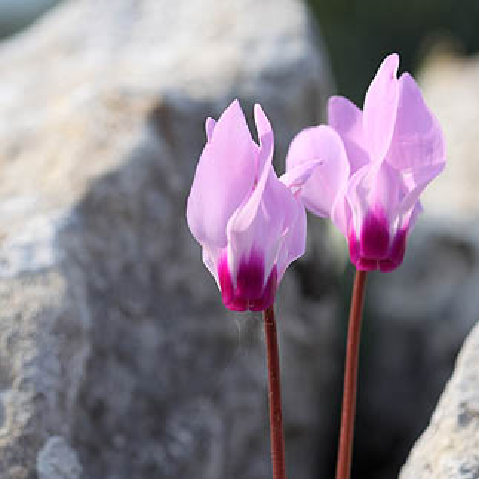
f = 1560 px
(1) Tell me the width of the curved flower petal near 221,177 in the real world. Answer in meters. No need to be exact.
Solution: approximately 0.01 meters
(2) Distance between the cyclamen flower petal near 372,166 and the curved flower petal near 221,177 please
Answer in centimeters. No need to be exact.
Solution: approximately 4 centimeters
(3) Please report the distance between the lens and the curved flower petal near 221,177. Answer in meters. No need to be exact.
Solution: approximately 0.28 meters
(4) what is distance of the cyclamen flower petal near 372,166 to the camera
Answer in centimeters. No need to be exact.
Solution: approximately 30 centimeters
